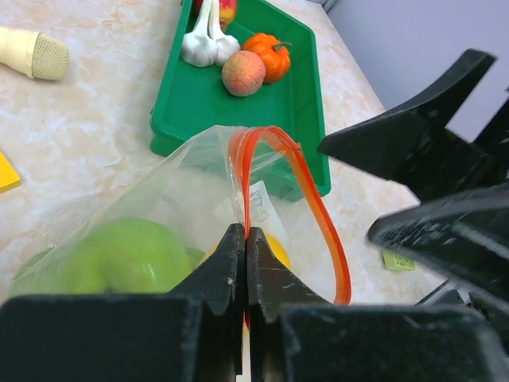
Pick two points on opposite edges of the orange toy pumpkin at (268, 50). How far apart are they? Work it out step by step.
Physical size ≈ 7.8 cm
Endpoints: (257, 33), (283, 74)
Apparent size = √((283 - 257)² + (74 - 33)²) = 49 px
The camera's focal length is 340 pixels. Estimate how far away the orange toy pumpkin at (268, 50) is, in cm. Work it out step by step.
Depth = focal length · physical size / apparent size = 340 · 7.8 / 49 = 54.1 cm
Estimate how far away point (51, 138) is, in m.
0.360
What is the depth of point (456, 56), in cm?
71.3
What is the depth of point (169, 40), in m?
0.523
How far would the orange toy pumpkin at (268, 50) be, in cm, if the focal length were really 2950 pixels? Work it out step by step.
Depth = focal length · physical size / apparent size = 2950 · 7.8 / 49 = 469.6 cm
